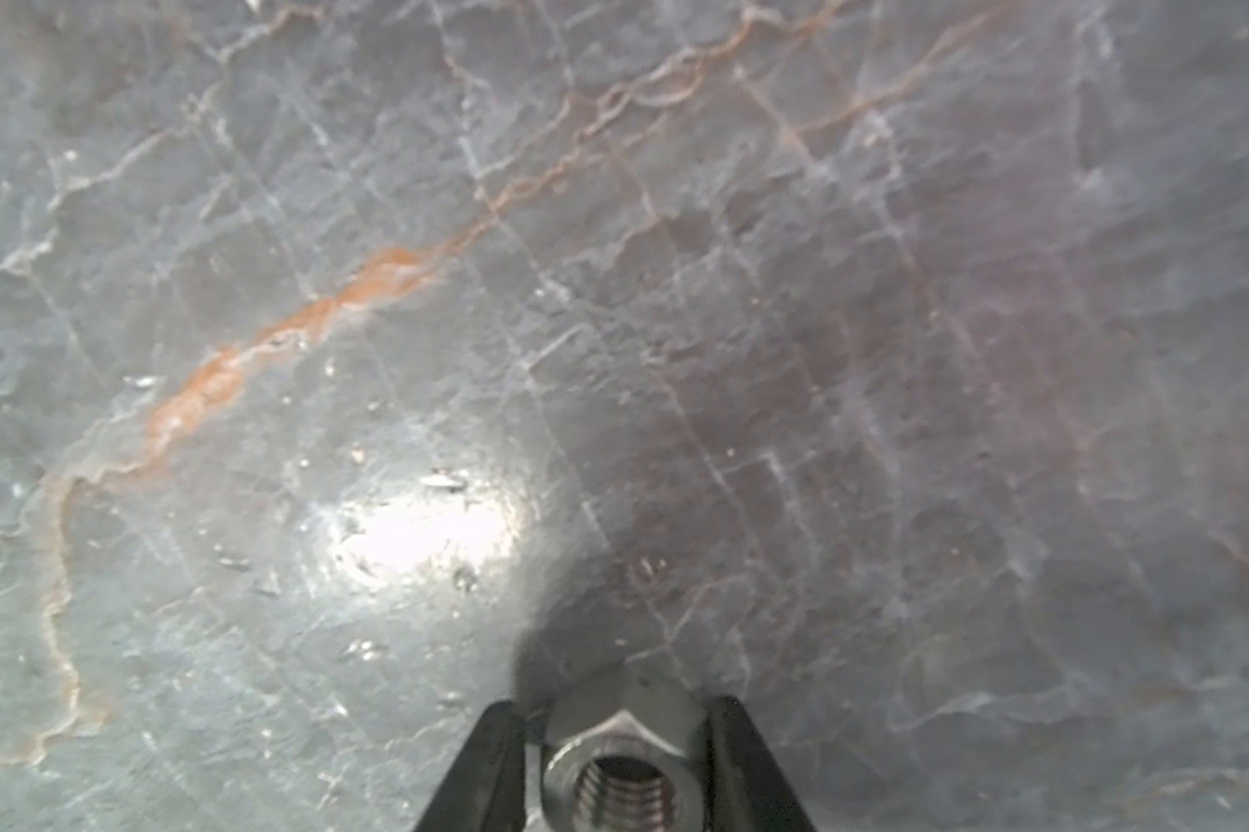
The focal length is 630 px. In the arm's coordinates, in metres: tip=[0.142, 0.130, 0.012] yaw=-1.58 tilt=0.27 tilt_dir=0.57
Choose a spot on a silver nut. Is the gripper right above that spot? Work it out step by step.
Silver nut: at (623, 759)
Spot straight below the gripper: (610, 745)
Gap right in the picture ≈ 0.002 m
Gap up in the picture ≈ -0.004 m
Picture right, in the arm's axes = (cos(yaw), sin(yaw)) = (cos(-1.58), sin(-1.58)) = (-0.009, -1.000)
Picture up, in the arm's axes = (-sin(yaw), cos(yaw)) = (1.000, -0.009)
Move = gap right × picture right + gap up × picture up = 0.002 × (-0.009, -1.000) + (-0.004) × (1.000, -0.009) = (-0.004, -0.002) m
Target = tip + move = (0.142, 0.130) + (-0.004, -0.002) = (0.138, 0.128) m
Length of the move = √((-0.004)² + (-0.002)²) = 0.004 m
Lined up (within 0.02 m)? 0.004 < 0.02, so yes
